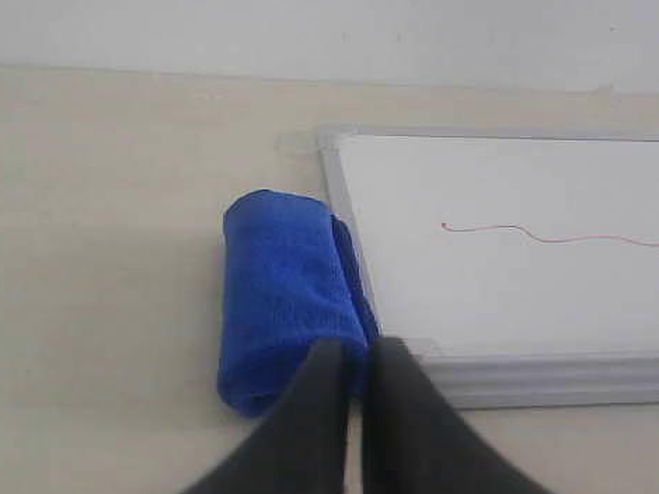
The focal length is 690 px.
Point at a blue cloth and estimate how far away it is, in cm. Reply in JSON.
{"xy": [281, 299], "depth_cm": 34.5}
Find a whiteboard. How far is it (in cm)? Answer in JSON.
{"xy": [574, 288], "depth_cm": 43.7}
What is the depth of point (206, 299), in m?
0.397
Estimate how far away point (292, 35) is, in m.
0.633
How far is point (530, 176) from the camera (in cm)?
55.3
